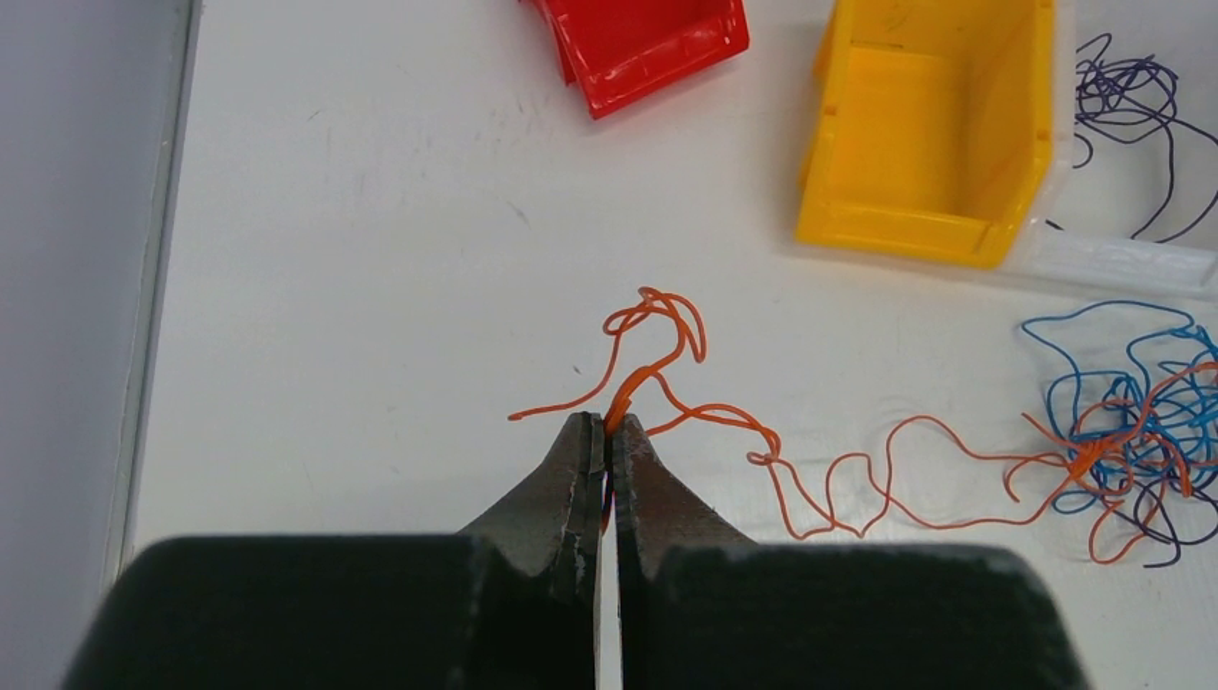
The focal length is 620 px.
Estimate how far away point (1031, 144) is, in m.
0.327
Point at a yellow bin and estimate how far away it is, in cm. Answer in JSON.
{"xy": [928, 161], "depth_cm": 41.3}
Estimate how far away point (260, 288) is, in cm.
44.3
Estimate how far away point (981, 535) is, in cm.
34.9
